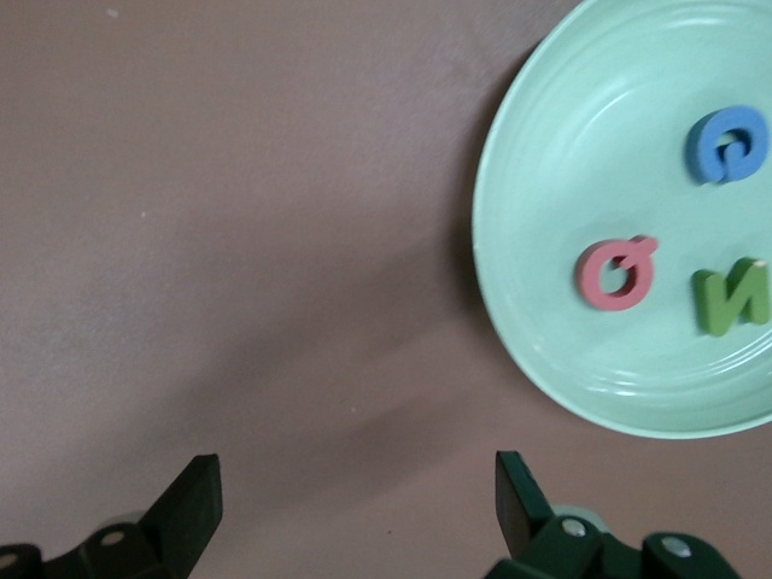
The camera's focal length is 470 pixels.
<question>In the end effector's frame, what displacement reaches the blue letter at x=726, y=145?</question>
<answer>right: 157 mm, up: 118 mm and forward: 48 mm</answer>
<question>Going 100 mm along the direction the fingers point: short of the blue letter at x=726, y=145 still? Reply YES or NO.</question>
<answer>NO</answer>
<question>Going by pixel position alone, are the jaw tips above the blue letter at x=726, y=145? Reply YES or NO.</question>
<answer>NO</answer>
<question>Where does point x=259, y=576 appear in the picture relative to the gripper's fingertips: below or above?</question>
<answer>below</answer>
